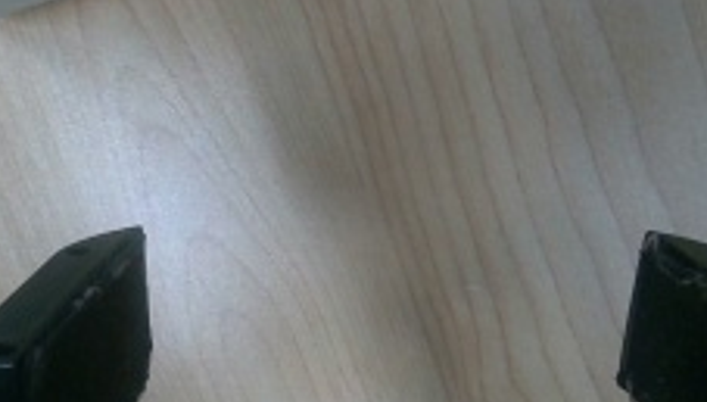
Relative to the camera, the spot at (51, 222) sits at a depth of 17 centimeters.
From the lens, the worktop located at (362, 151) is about 17 centimeters away.
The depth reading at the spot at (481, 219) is 17 centimeters.
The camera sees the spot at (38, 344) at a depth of 7 centimeters.
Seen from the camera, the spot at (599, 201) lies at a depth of 17 centimeters.
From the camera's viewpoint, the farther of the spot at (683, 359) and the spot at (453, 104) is the spot at (453, 104).
